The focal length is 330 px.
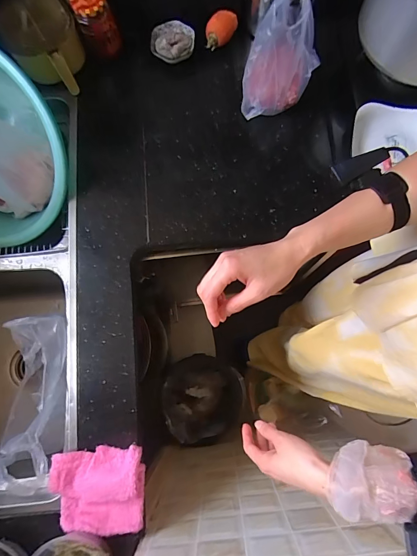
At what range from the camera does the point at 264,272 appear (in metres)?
0.373

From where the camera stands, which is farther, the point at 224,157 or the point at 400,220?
the point at 224,157

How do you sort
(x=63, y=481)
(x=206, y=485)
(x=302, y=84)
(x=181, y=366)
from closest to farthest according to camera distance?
1. (x=63, y=481)
2. (x=302, y=84)
3. (x=206, y=485)
4. (x=181, y=366)

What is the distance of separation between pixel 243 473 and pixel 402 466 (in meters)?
0.493

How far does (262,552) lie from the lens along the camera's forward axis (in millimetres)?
468

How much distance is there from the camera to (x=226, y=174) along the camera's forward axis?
0.667 metres

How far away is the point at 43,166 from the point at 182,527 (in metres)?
0.721

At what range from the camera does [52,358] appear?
2.030 ft

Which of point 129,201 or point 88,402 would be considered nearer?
point 88,402

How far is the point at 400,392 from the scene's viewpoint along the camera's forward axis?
529 mm

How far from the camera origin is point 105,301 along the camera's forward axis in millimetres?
622

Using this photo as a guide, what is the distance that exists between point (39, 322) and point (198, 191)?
15.25 inches

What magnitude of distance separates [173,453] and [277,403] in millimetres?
394

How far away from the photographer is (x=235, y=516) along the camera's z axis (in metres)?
0.573

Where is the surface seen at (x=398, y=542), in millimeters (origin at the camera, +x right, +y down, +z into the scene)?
(268, 372, 449)

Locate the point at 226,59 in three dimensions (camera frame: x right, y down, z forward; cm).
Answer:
(3.9, -46.6, 71.8)

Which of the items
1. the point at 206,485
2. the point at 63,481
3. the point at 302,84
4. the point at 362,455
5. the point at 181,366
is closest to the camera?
the point at 362,455

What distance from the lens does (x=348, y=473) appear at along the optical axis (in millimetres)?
368

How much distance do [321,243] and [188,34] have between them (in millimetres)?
597

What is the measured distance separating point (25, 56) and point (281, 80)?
1.553ft

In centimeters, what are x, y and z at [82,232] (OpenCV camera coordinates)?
(-24.1, -8.7, 65.0)

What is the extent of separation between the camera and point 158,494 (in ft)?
2.285

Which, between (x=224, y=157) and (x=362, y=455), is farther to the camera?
(x=224, y=157)
